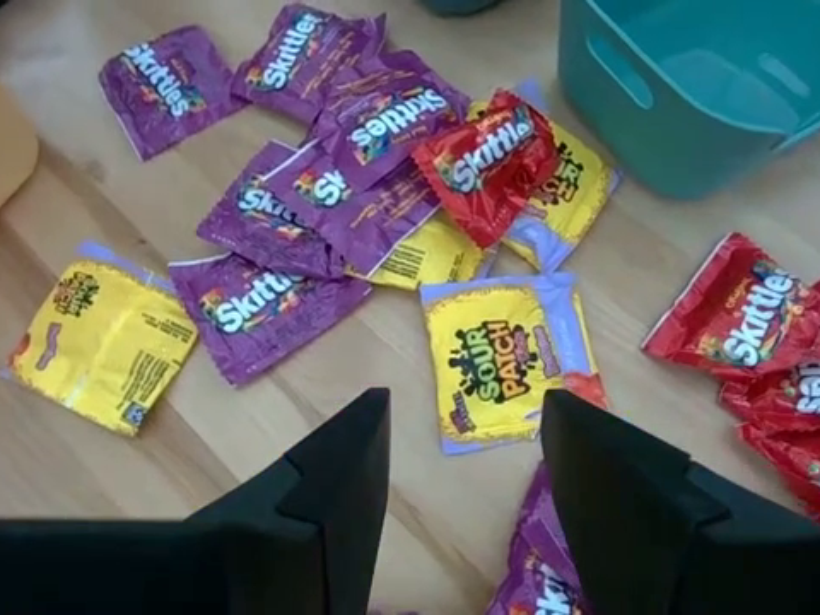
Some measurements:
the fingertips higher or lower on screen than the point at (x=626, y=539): higher
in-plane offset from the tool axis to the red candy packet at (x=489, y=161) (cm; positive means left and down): [-2.5, -3.1]
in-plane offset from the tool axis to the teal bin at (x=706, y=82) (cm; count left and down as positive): [-15.9, -6.8]
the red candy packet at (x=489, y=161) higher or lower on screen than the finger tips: higher
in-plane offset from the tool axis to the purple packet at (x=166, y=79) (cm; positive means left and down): [15.9, -7.0]
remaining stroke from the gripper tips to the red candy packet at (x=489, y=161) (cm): 17.3
